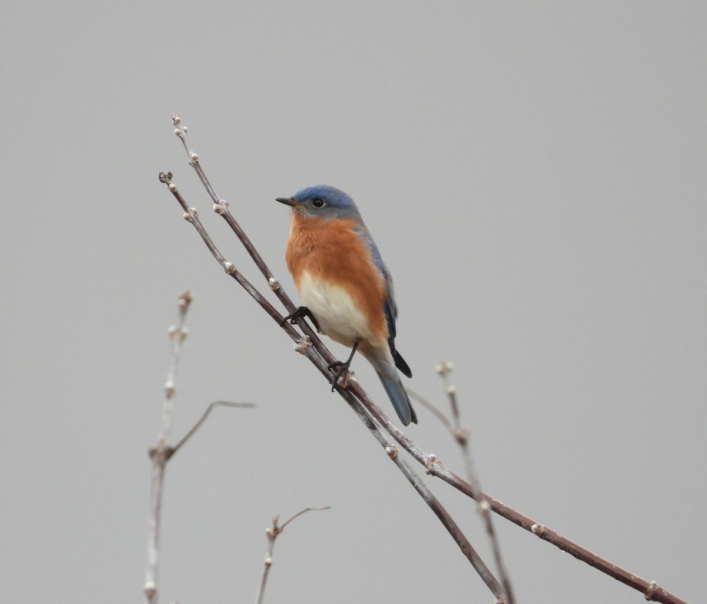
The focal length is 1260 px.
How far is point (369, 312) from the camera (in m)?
0.752
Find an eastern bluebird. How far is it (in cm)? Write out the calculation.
Position in the image: (345, 284)
Edges: (303, 189), (406, 424)
Apparent size = √((406 − 303)² + (424 − 189)²) = 257 px
Physical size ≈ 15.5 cm
Depth = focal length × physical size / apparent size = 1260 × 15.5 / 257 = 76.0 cm
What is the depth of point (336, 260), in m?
0.745
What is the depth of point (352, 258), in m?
0.752
